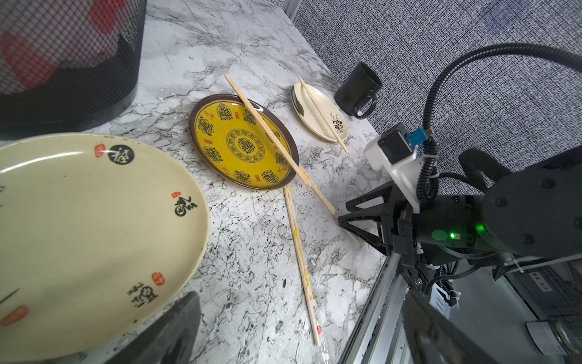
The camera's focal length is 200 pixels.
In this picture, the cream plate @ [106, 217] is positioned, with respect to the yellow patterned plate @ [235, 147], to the left.
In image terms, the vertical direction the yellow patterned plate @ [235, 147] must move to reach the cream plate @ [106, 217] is down.
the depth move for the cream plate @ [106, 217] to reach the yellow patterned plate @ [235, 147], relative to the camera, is farther
